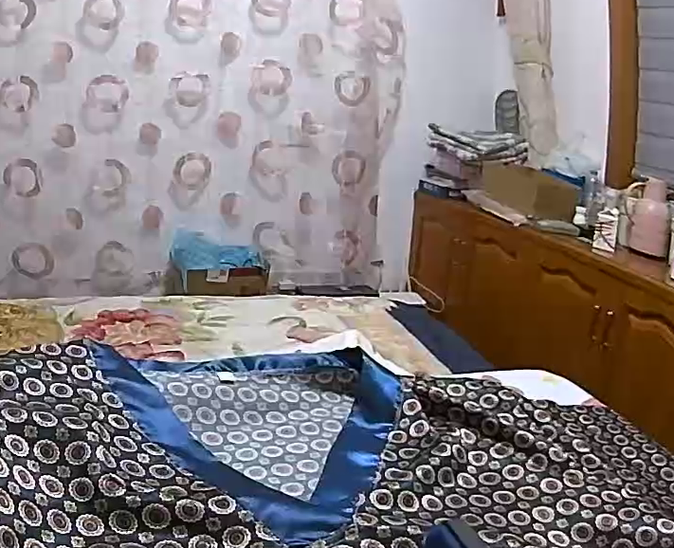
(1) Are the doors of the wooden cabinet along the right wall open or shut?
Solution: The wooden cabinet doors are shut.
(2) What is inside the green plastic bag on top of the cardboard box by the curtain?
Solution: The plastic bag on the box by the curtain is blue, not green, and its contents can't be made out.
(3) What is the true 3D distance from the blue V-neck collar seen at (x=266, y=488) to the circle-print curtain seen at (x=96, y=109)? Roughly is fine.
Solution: 2.0 meters
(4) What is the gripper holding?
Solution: Nothing that can be seen
